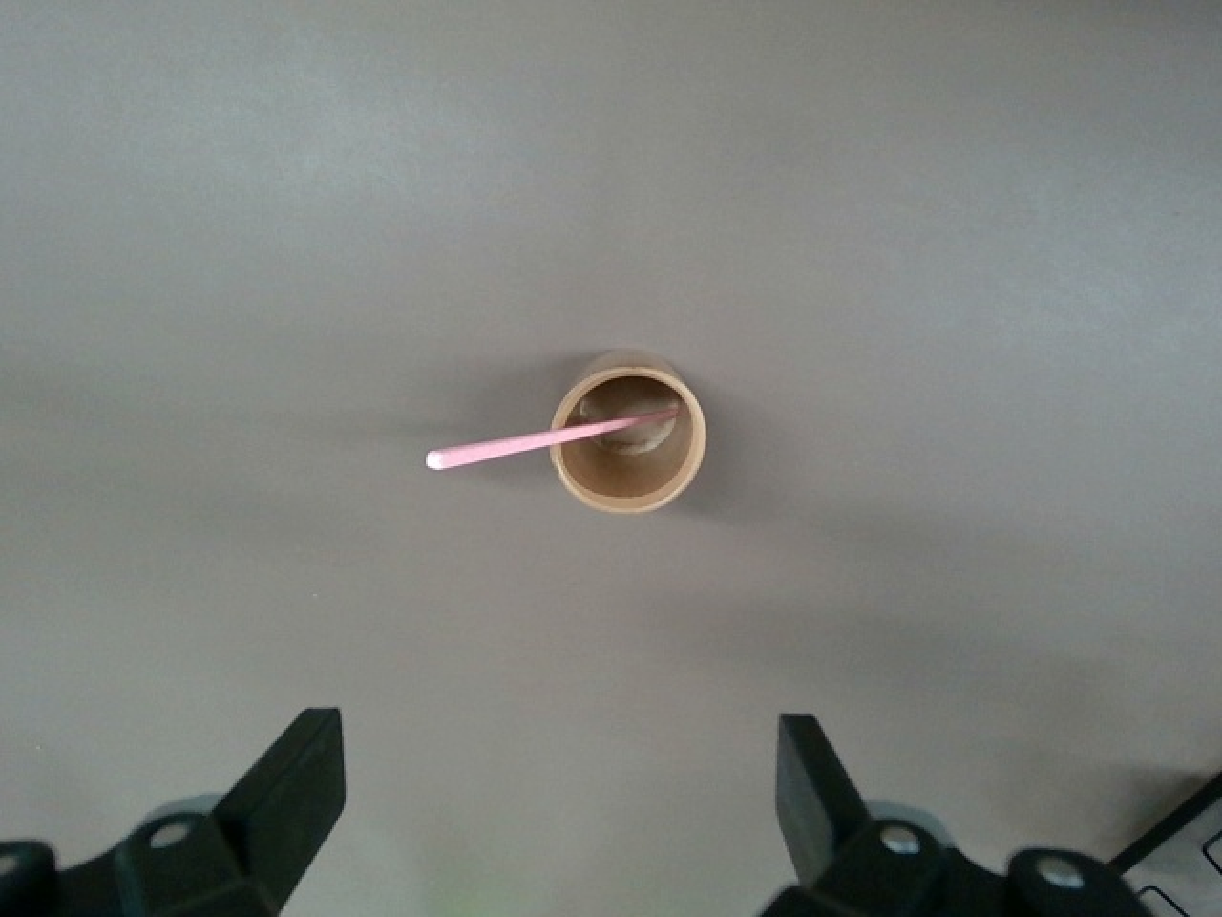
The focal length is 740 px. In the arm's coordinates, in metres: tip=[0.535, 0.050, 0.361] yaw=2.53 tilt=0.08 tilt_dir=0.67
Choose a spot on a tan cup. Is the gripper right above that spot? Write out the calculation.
Tan cup: pixel (634, 469)
Spot straight below the gripper: (604, 467)
Offset right in the image ≈ 0.019 m
Offset up in the image ≈ -0.005 m
Image right, in the arm's axes = (cos(yaw), sin(yaw)) = (cos(2.53), sin(2.53)) = (-0.819, 0.574)
Image up, in the arm's axes = (-sin(yaw), cos(yaw)) = (-0.574, -0.819)
Move = offset right × image right + offset up × image up = 0.019 × (-0.819, 0.574) + (-0.005) × (-0.574, -0.819) = (-0.013, 0.015) m
Target = tip + move = (0.535, 0.050) + (-0.013, 0.015) = (0.522, 0.065) m
Length of the move = √((-0.013)² + 0.015²) = 0.01985 m
Lined up (within 0.02 m)? 0.01985 < 0.02, so yes
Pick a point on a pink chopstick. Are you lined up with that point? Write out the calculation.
Pink chopstick: pixel (455, 457)
Spot straight below the gripper: (604, 467)
Offset right in the image ≈ -0.059 m
Offset up in the image ≈ 0.032 m
Image right, in the arm's axes = (cos(yaw), sin(yaw)) = (cos(2.53), sin(2.53)) = (-0.819, 0.574)
Image up, in the arm's axes = (-sin(yaw), cos(yaw)) = (-0.574, -0.819)
Move = offset right × image right + offset up × image up = -0.059 × (-0.819, 0.574) + 0.032 × (-0.574, -0.819) = (0.030, -0.060) m
Target = tip + move = (0.535, 0.050) + (0.030, -0.060) = (0.565, -0.010) m
Length of the move = √(0.030² + (-0.060)²) = 0.067 m
Lined up (within 0.02 m)? 0.067 ≥ 0.02, so no
